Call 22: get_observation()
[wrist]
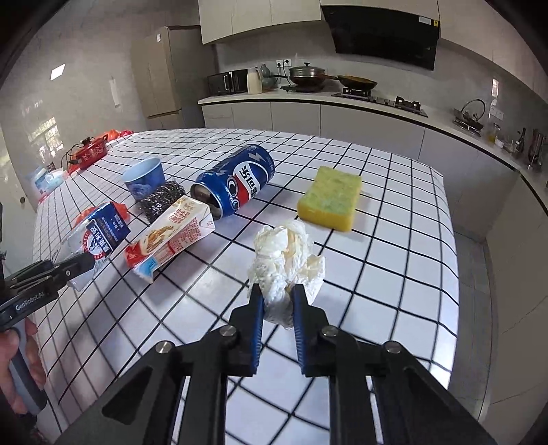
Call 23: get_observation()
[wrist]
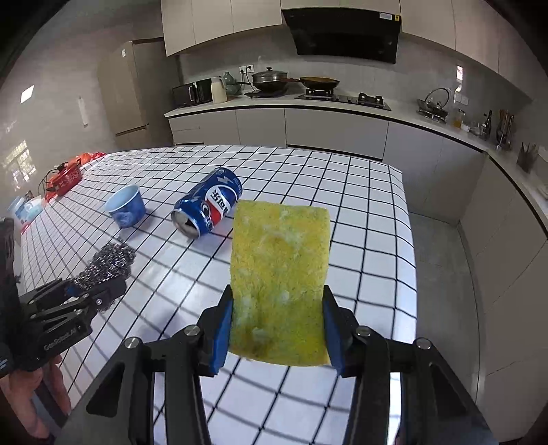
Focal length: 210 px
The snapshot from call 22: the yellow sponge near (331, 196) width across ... 6.2 centimetres.
